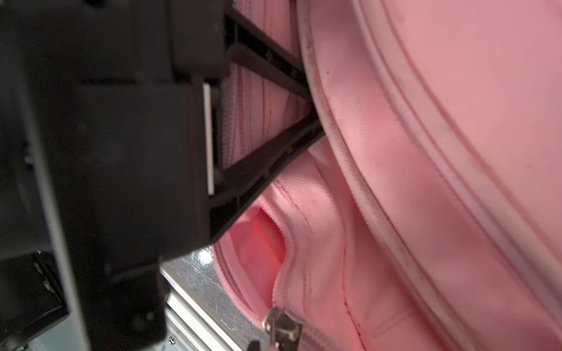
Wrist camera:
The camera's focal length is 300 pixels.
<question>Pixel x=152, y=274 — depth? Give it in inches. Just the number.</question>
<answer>2.7</answer>
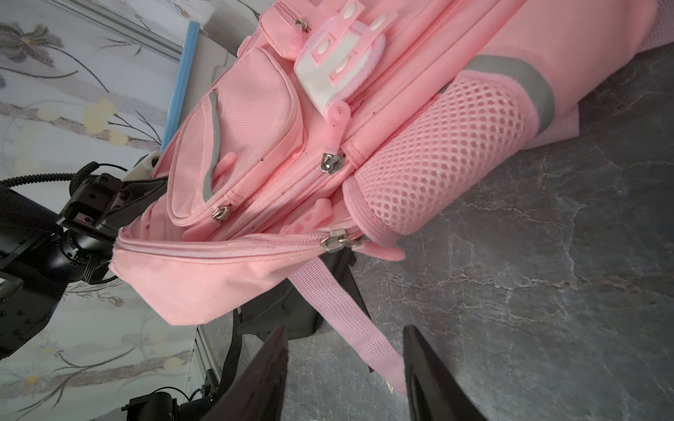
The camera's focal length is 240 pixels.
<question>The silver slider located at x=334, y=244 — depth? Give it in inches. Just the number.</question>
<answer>4.7</answer>
